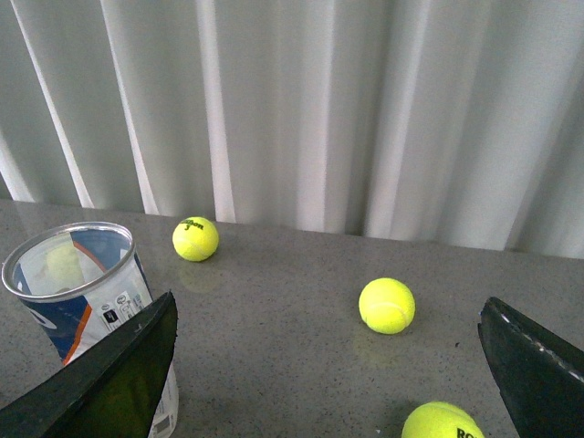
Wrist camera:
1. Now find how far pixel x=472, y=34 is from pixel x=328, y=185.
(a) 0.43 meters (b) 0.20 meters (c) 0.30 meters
(c)
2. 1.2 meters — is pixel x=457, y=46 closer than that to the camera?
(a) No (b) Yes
(b)
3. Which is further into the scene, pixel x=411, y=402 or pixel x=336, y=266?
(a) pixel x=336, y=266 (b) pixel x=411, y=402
(a)
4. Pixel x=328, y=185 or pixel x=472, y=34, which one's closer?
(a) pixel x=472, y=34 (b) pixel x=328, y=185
(a)
